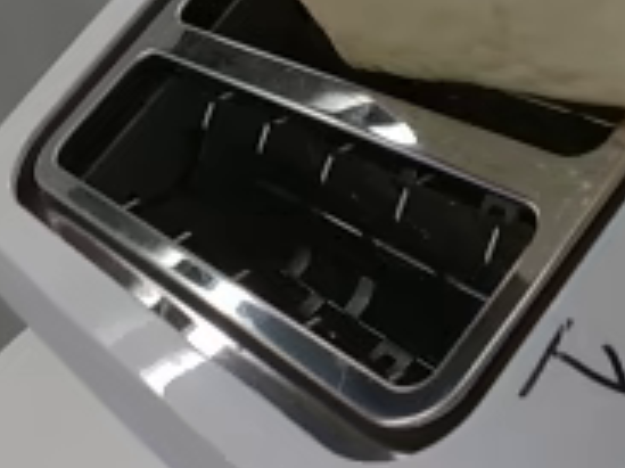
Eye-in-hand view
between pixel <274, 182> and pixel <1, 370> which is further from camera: Pixel <1, 370> sits farther back.
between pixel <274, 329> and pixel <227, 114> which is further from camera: Pixel <227, 114> sits farther back.
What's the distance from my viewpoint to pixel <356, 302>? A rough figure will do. 267 mm from the camera.
